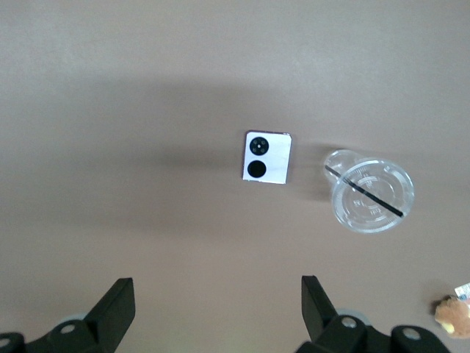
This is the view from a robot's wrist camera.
1. Please give the horizontal and the vertical move that line up the jaws with the phone located at <266, 157>.
Right: 6.5 cm, up: 5.6 cm.
2. Is the phone located at <266, 157> still farther away than 22 cm along the line the tool tip is pointing?
Yes.
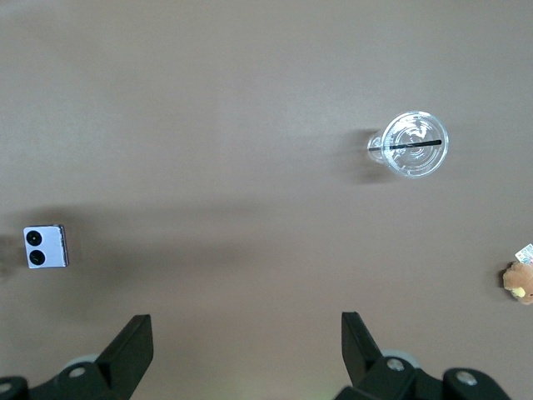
3. Please give the horizontal and the vertical move that line up the jaws with the straw located at <430, 143>.
Right: 23.7 cm, up: 10.6 cm.
4. Is the straw located at <430, 143> still farther away than 20 cm along the line the tool tip is pointing?
Yes.
